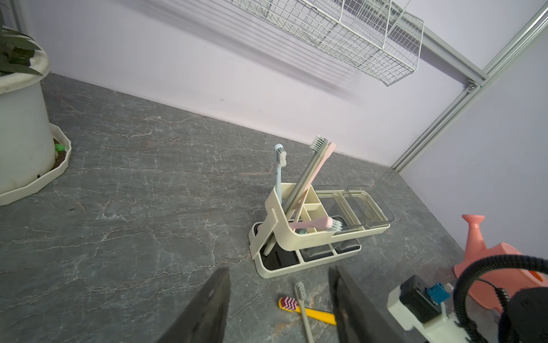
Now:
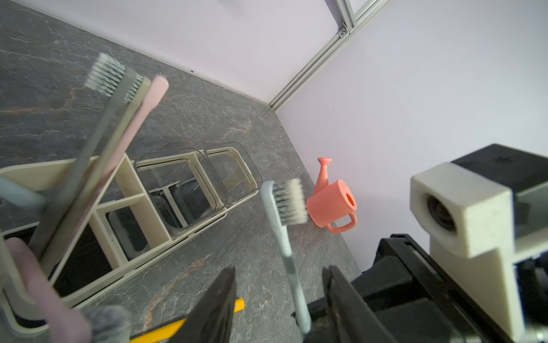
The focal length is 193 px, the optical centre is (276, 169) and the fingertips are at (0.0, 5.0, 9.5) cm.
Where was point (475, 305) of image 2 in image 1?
out of view
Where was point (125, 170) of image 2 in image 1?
[310, 191]
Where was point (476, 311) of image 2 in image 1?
out of view
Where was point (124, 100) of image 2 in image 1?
[318, 154]
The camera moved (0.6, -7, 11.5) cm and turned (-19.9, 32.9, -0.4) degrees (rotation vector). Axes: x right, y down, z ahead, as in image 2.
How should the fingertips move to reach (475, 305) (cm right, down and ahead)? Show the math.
In image 1: out of view, so can't triangulate
Estimated depth ≈ 9.9 cm
Right of the camera ≈ 10.2 cm
Down from the camera ≈ 6.6 cm
From the fingertips = (right, down, depth) − fingertips = (10.2, 6.6, 9.9) − (0.0, 5.0, 9.5) = (10.2, 1.6, 0.4) cm
Is that point where the fingertips would close? no
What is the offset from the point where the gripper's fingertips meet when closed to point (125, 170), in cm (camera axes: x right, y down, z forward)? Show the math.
In image 1: (310, 191)
Lens distortion: small
Corrected for the turn = (310, 191) rotated by (19.9, -32.9, 0.4) degrees = (193, 120)
Disparity in x = 193 − 125 = 68 px
Pixels from centre = 193 − 276 = -83 px
Depth = (focal length × move right − pixels from centre × move ahead) ÷ disparity = (193 × 0.6 − (-83) × 11.5) ÷ 68 = (115.8 − (-954.5)) ÷ 68 = 1070.3 ÷ 68 = 15.7 cm
Right of the camera = (x − centre x) × depth ÷ focal length = (125 − 276) × 15.7 ÷ 193 = -12.3 cm
Down from the camera = (y − centre y) × depth ÷ focal length = (170 − 169) × 15.7 ÷ 193 = 0.1 cm
From the fingertips = (right, down, depth) − fingertips = (-12.3, 0.1, 15.7) − (0.0, 5.0, 9.5) = (-12.3, -4.9, 6.2) cm
Is that point where the fingertips would close? no
